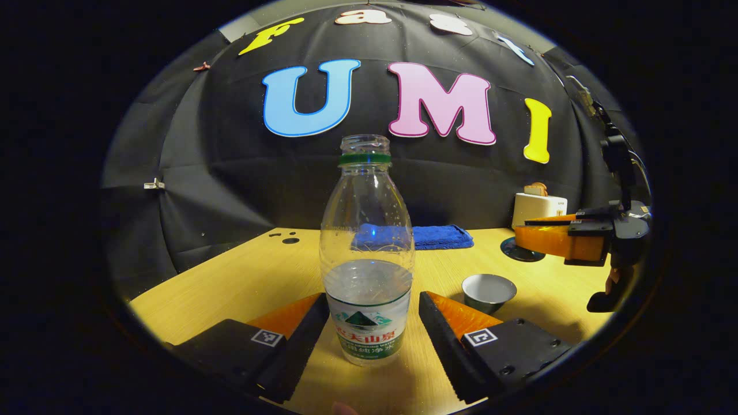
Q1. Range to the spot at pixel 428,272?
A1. 33.7 cm

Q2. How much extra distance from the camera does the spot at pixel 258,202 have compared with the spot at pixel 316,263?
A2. 16.5 cm

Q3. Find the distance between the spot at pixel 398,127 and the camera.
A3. 44.3 cm

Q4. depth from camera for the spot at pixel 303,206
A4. 54.8 cm

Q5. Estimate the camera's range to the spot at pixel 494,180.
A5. 50.0 cm

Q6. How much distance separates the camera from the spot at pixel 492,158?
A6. 47.0 cm

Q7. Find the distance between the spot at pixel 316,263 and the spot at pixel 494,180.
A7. 59.6 cm

